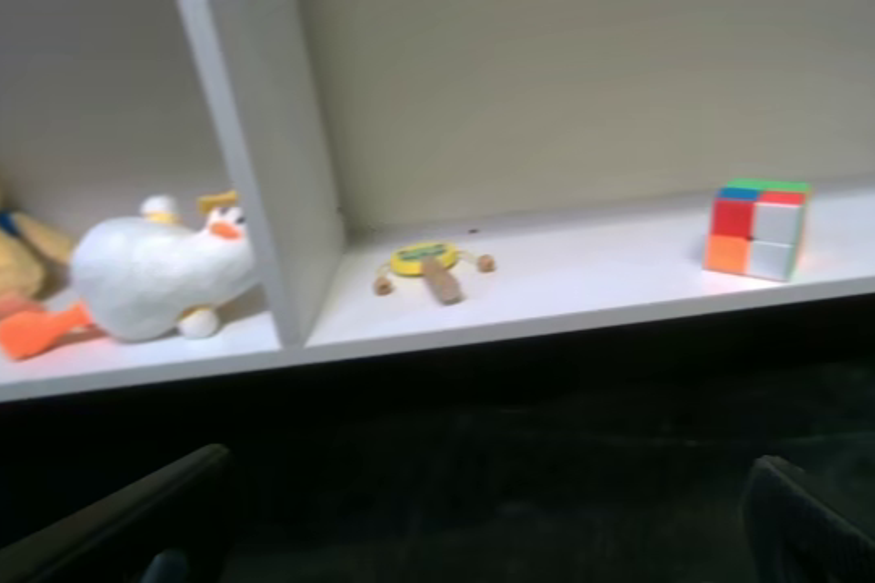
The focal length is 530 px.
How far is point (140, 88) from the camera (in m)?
0.387
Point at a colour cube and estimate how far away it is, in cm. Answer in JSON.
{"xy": [755, 230], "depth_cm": 32.2}
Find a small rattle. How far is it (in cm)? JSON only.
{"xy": [430, 266], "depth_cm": 38.5}
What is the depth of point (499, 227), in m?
0.454
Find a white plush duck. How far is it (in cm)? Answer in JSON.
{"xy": [154, 271], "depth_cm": 30.9}
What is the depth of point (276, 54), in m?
0.331
